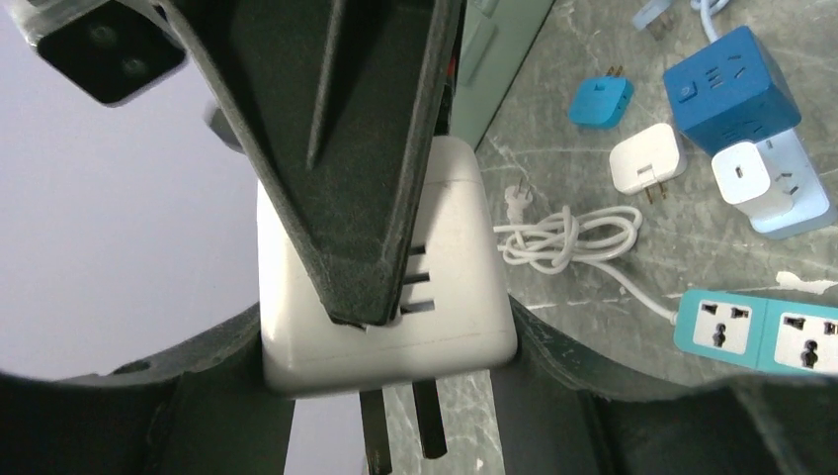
**I'm trying to figure out which is closer to the gripper's fingertips, the white adapter at (647,163) or the white cube plug at (460,272). Which is it?
(a) the white cube plug
(b) the white adapter**
a

**In this photo, is the small blue adapter at (600,101) on the left or the right side of the gripper?
(a) right
(b) left**
a

**Does the white cube plug at (460,272) have to move farther from or closer to the camera to get to the small blue adapter at (600,101)?
(a) farther
(b) closer**
a

**Which way does the white cube plug at (460,272) have to go in the picture to reach the small blue adapter at (600,101)? Up or down?
(a) up
(b) down**
a

